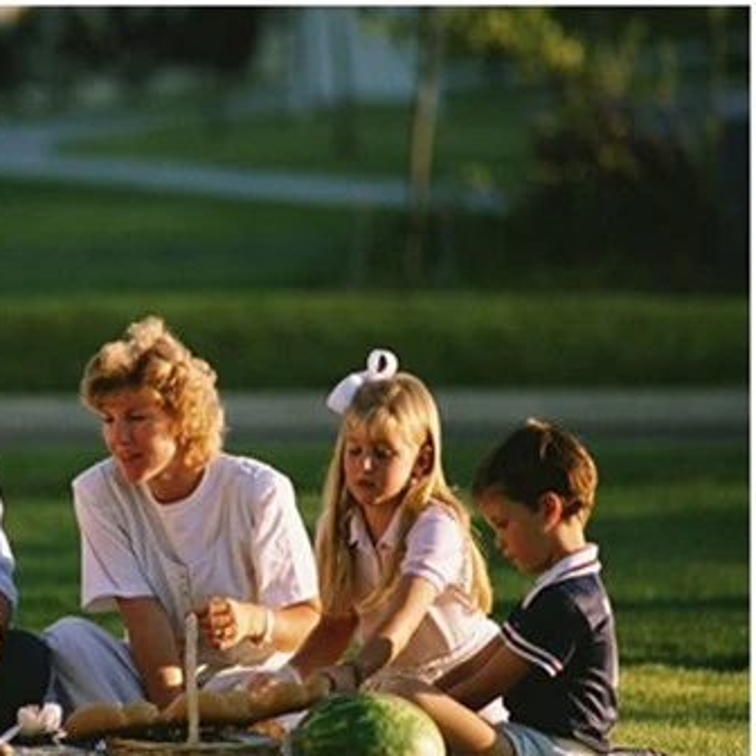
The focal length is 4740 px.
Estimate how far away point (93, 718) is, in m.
12.01
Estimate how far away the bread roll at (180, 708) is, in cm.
1188.0
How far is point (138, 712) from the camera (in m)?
11.87
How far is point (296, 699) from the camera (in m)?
11.89
